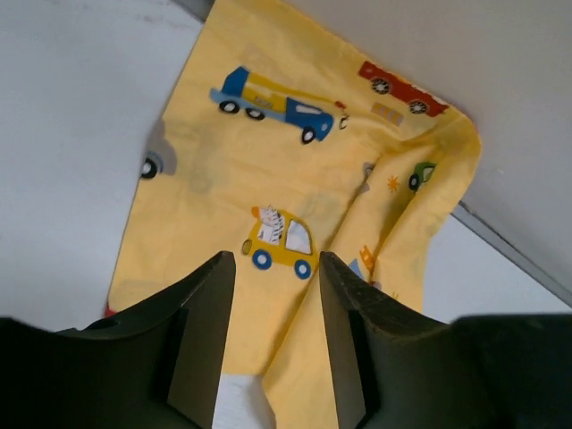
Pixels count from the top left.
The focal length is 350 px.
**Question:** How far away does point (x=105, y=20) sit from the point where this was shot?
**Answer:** 10 in

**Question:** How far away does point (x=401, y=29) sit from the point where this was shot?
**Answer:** 12 in

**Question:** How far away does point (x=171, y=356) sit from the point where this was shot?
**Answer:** 3 in

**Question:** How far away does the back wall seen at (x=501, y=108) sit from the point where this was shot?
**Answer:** 14 in

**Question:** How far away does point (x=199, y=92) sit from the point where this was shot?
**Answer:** 11 in

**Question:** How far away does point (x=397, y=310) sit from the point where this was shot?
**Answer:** 3 in

